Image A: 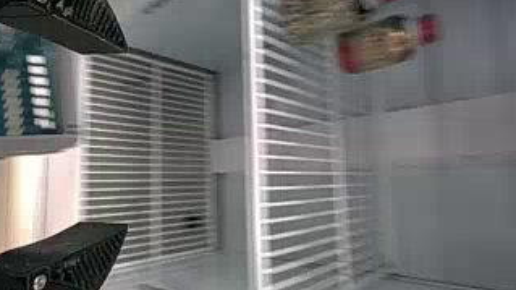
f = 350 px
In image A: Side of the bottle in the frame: right.
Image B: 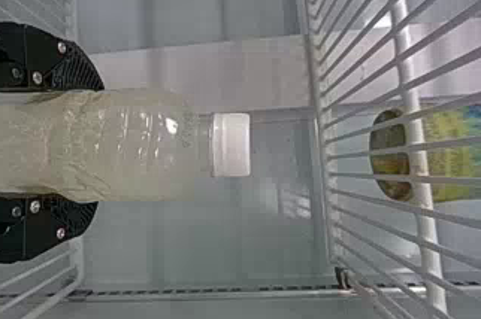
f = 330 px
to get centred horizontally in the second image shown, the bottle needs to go right.
